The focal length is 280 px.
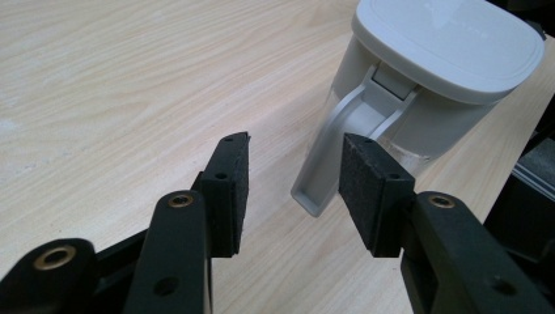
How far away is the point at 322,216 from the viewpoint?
18.8 centimetres

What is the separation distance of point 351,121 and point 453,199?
5.9 cm

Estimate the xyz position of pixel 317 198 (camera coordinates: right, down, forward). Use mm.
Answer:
(23, 23, 157)

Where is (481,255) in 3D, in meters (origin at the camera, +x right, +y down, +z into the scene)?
(0.041, 0.020, 0.056)

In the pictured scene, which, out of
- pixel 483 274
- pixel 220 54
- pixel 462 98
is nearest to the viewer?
pixel 483 274

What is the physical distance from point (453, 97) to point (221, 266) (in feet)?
0.459

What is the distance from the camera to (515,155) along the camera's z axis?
25.3 cm

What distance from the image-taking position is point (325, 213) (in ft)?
0.623

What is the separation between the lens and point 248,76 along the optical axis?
257 mm

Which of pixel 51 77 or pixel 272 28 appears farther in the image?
pixel 272 28

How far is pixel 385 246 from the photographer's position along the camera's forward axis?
8.3cm

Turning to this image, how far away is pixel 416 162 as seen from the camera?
149 millimetres

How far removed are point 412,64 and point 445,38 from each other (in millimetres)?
29

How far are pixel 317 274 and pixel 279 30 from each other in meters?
0.251

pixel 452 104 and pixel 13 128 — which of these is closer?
pixel 452 104

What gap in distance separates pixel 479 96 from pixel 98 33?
30.0 centimetres

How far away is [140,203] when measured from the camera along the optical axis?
0.572 feet

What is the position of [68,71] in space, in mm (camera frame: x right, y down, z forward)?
(-168, -69, 227)

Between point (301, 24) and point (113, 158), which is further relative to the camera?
point (301, 24)

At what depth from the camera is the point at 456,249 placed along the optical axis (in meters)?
0.057

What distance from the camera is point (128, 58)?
24.7 centimetres

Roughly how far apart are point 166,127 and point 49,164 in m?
0.076

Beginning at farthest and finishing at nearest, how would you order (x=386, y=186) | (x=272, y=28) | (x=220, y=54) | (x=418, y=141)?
(x=272, y=28) → (x=220, y=54) → (x=418, y=141) → (x=386, y=186)
